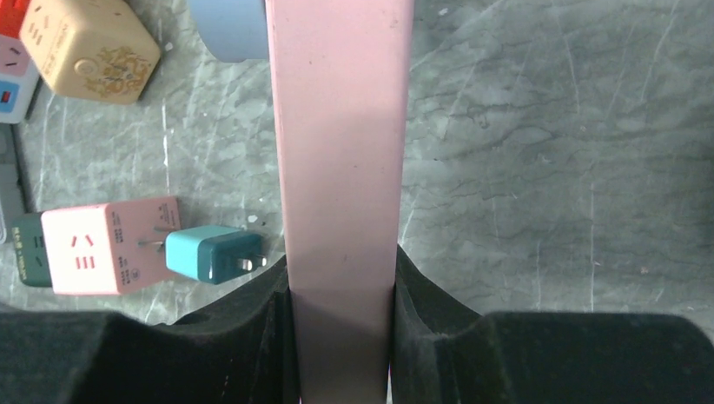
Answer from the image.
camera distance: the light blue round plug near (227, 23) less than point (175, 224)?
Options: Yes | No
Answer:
Yes
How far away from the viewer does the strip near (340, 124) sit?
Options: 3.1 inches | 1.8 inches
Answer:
3.1 inches
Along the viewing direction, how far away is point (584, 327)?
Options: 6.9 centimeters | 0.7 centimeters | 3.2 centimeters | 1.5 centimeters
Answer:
3.2 centimeters
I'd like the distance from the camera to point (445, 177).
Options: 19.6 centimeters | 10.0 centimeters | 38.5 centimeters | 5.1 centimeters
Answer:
19.6 centimeters
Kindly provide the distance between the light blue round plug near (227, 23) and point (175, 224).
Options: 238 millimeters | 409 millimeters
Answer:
238 millimeters
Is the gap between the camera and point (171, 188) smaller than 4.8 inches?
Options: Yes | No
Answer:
No
